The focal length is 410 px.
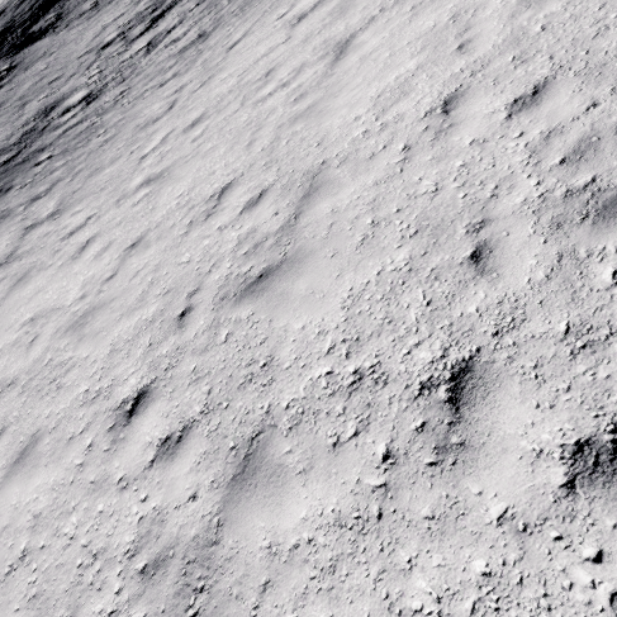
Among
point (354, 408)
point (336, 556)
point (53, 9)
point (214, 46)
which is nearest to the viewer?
point (336, 556)

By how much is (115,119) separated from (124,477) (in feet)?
45.5

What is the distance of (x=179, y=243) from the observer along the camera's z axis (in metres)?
7.41

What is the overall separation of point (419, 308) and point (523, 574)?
2307 mm

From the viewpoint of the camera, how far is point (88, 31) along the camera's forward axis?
21.7 m

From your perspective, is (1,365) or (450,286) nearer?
(450,286)

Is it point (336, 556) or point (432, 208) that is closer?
point (336, 556)

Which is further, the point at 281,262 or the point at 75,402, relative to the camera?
the point at 75,402

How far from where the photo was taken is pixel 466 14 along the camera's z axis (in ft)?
22.5

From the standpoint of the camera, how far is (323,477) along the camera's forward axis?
11.7 ft

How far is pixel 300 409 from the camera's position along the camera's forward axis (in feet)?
13.5

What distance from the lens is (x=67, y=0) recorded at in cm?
2521

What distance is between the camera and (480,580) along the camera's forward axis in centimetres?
263

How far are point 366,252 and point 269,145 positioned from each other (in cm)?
415

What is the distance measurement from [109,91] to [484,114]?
16507 millimetres

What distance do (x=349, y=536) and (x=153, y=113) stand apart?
13.7 meters

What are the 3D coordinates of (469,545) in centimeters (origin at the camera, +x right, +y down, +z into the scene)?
(111, 164, 277)

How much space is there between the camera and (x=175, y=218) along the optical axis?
8079mm

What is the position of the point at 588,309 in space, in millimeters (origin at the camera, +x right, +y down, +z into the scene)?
(2224, 17, 3277)

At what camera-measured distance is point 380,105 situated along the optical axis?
671 centimetres

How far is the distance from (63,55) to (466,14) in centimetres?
2276

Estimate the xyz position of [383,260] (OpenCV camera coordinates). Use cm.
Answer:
(86, -55, 474)

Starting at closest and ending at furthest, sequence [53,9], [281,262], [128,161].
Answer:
1. [281,262]
2. [128,161]
3. [53,9]
